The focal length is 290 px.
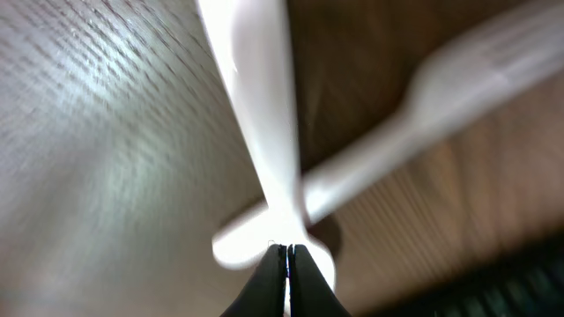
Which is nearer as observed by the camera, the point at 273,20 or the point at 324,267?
the point at 273,20

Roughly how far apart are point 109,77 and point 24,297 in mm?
136

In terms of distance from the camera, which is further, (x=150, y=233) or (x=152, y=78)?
(x=150, y=233)

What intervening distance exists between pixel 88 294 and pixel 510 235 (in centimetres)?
23.9

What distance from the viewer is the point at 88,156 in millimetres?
103

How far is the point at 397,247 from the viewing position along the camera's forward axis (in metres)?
0.16

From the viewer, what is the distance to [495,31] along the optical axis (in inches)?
3.74

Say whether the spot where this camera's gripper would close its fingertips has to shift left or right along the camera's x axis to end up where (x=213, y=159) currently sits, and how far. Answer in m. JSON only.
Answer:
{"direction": "left", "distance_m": 0.026}

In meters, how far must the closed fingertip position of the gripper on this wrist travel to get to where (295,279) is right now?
0.03

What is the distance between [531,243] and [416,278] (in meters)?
0.07

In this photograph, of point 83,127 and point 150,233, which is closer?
point 83,127

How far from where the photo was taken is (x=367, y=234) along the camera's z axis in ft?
0.49

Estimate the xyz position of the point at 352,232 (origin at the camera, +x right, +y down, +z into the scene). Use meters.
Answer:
(0.035, 0.037, 0.147)

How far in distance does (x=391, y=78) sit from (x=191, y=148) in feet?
0.25

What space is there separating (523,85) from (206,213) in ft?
0.45

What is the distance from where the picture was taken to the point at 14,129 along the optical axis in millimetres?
94

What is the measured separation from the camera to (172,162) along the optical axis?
10.9 cm

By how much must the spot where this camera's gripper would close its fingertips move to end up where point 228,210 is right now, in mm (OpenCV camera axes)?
(-23, -11, 31)

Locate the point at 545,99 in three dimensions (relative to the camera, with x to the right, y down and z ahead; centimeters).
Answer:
(10.5, -2.4, 11.4)

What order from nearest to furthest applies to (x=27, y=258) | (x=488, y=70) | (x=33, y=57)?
(x=33, y=57) < (x=488, y=70) < (x=27, y=258)

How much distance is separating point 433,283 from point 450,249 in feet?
0.12

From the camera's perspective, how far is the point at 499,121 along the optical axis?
0.12 m

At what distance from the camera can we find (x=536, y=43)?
0.326ft

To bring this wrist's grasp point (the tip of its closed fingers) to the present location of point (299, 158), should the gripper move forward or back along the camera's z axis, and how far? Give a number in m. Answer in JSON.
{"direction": "forward", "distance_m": 0.019}

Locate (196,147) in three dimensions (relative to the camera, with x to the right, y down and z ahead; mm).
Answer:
(-32, -4, 107)

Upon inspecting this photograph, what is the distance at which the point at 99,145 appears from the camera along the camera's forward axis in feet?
0.33

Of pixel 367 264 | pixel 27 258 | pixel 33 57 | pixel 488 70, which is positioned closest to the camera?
pixel 33 57
